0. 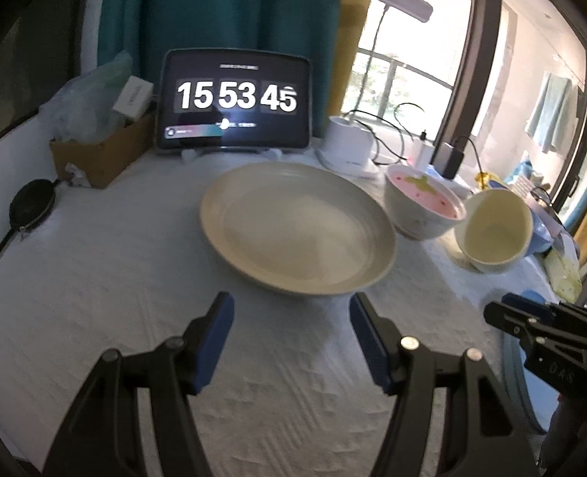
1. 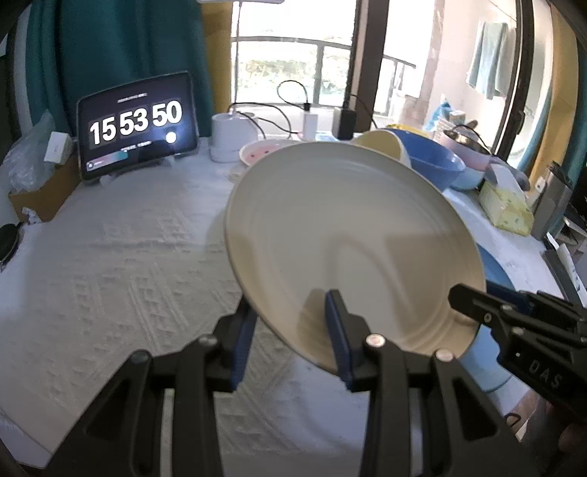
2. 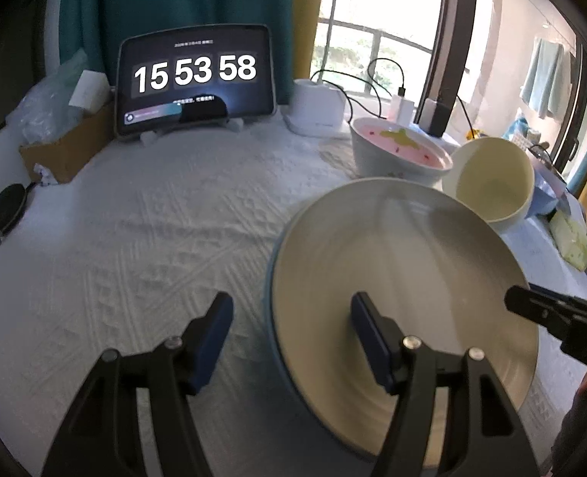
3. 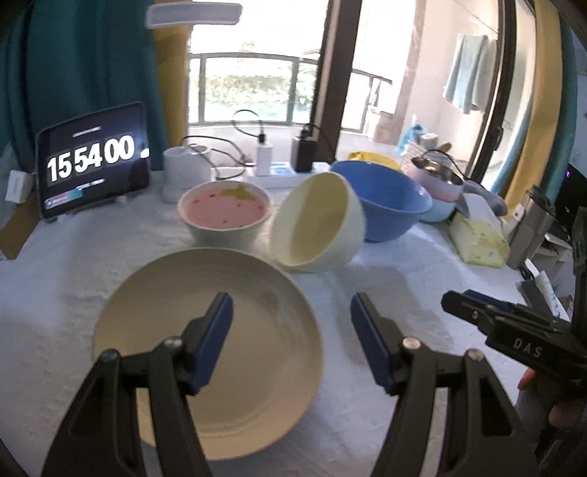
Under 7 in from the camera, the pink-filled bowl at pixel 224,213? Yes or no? No
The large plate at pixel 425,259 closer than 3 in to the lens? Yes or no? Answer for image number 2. No
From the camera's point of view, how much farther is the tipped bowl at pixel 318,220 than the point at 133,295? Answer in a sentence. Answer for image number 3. Relative to the camera, the tipped bowl at pixel 318,220 is deeper than the point at 133,295 by 4.9 in.
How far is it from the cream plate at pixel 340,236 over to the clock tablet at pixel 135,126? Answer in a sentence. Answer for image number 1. The vector from the cream plate at pixel 340,236 to the clock tablet at pixel 135,126 has a length of 16.5 in.
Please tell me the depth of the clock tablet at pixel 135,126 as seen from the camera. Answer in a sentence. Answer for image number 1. Relative to the camera, the clock tablet at pixel 135,126 sits at a depth of 12.7 in.
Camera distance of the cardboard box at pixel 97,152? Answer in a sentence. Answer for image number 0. By my estimate, the cardboard box at pixel 97,152 is 7.6 in from the camera.
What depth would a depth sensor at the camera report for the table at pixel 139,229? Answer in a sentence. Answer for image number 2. Looking through the camera, the table at pixel 139,229 is about 6.4 in away.
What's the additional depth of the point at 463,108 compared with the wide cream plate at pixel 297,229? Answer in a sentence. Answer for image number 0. Behind the wide cream plate at pixel 297,229, at a greater camera distance, sits the point at 463,108, by 6.7 in.
